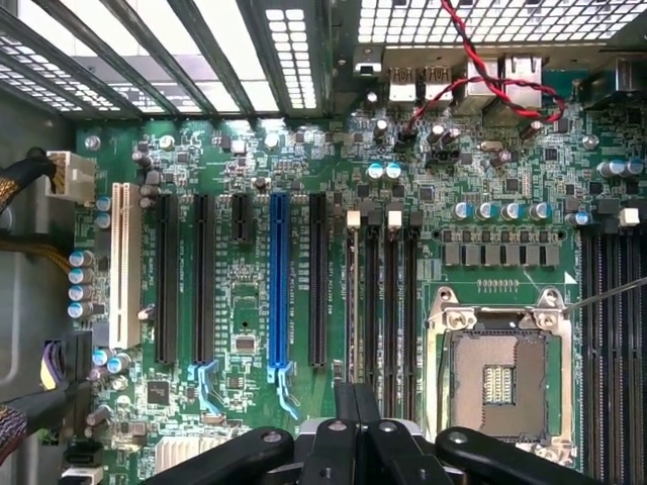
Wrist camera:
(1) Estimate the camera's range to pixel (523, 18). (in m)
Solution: 0.159m.
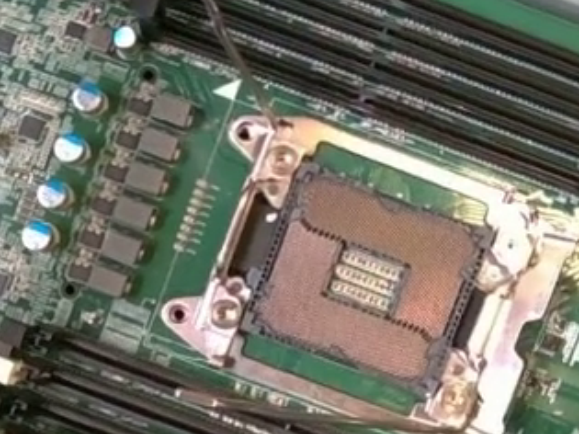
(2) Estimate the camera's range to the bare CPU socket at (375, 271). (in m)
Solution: 0.212m.
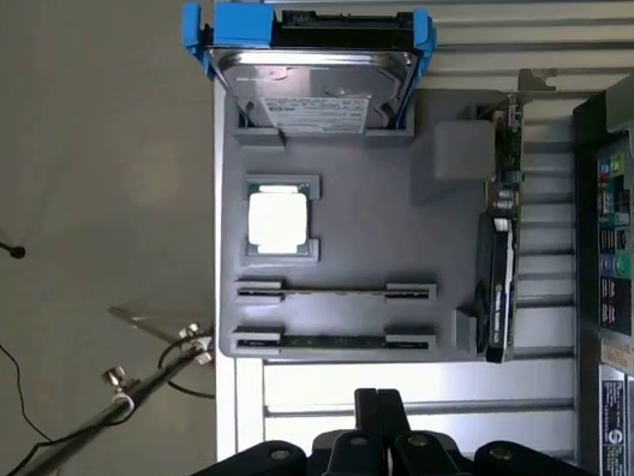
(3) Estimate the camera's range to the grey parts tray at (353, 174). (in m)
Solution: 0.359m.
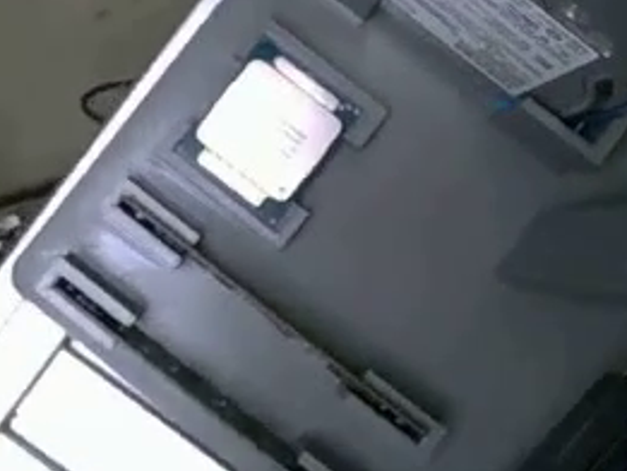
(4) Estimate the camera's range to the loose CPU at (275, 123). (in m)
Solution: 0.342m.
